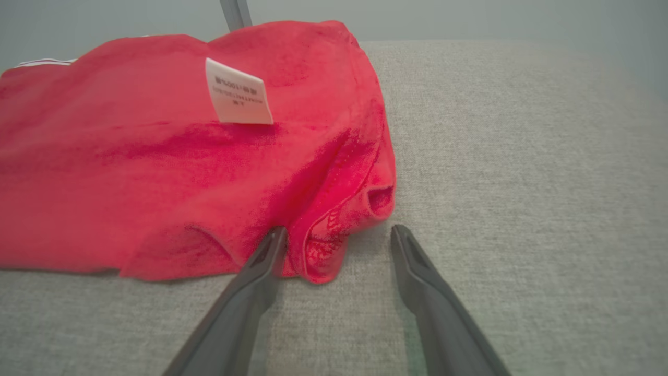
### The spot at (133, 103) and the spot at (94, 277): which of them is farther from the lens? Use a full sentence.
Of the spot at (133, 103) and the spot at (94, 277), the one farther from the camera is the spot at (133, 103).

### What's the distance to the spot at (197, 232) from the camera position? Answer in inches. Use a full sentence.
The spot at (197, 232) sits 3.8 inches from the camera.

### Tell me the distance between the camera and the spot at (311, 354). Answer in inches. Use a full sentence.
From the lens, the spot at (311, 354) is about 3.2 inches away.

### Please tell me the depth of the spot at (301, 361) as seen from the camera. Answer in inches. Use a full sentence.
Along the camera's viewing axis, the spot at (301, 361) is 3.2 inches out.

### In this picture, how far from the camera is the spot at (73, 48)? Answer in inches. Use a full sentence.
The spot at (73, 48) sits 22.3 inches from the camera.

